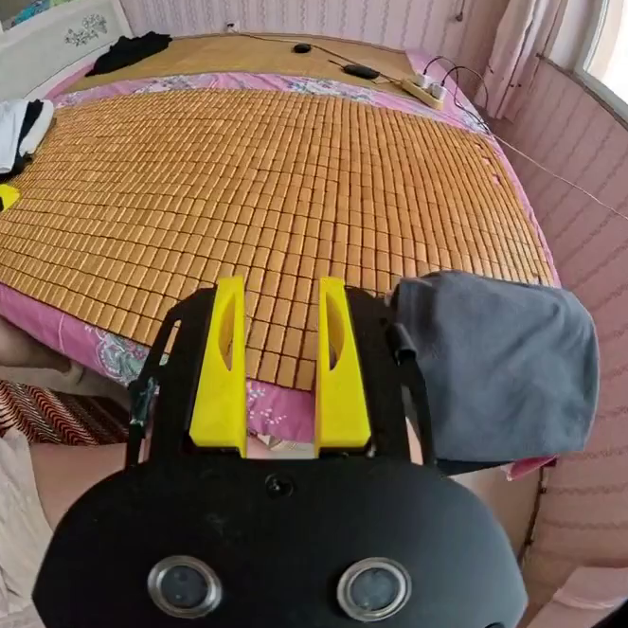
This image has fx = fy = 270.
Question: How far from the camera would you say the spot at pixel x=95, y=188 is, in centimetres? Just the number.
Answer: 43.8

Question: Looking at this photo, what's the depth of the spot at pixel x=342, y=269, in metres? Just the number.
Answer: 0.413

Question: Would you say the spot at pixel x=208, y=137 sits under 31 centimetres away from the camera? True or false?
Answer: false

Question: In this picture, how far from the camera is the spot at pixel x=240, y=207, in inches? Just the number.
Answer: 17.4

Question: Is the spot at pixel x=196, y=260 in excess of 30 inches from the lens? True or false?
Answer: false

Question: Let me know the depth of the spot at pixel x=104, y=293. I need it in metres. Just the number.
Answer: 0.350

